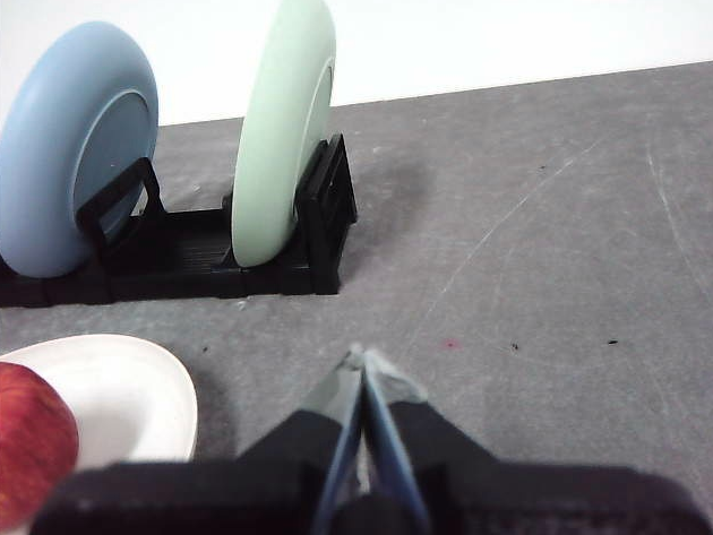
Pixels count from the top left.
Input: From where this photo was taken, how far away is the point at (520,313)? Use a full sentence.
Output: The camera depth at the point at (520,313) is 31.9 cm.
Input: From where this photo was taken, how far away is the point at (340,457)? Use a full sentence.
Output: The camera depth at the point at (340,457) is 8.8 cm.
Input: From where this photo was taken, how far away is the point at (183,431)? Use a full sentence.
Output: The camera depth at the point at (183,431) is 26.0 cm.
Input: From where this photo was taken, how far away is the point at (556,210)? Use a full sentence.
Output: The camera depth at the point at (556,210) is 41.3 cm.
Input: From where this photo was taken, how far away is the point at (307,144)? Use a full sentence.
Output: The camera depth at the point at (307,144) is 32.3 cm.
